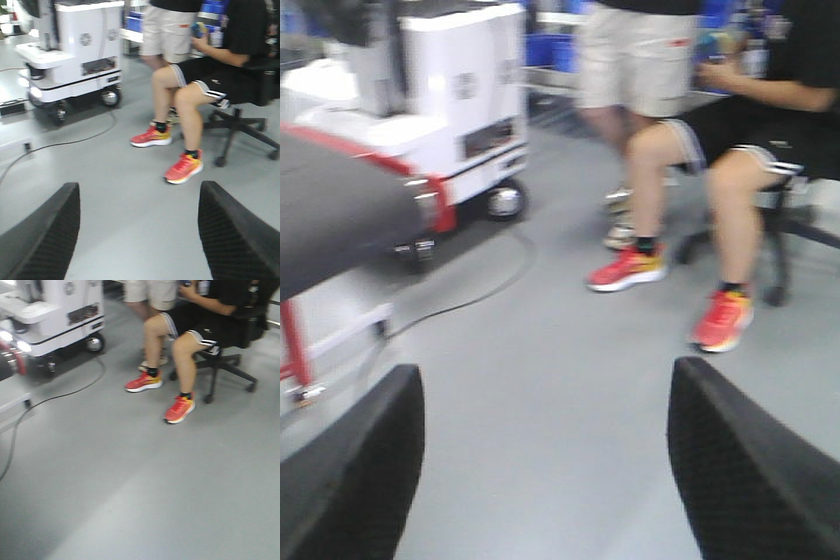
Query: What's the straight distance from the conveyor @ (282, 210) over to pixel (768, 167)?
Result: About 1.15 m
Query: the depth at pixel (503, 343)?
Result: About 1.73 m
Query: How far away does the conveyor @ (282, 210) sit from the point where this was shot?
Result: About 0.76 m
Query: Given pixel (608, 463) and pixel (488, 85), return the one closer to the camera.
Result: Pixel (608, 463)
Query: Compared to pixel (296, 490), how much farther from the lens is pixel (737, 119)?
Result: About 1.49 m
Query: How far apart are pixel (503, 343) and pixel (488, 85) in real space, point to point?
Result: About 0.83 m
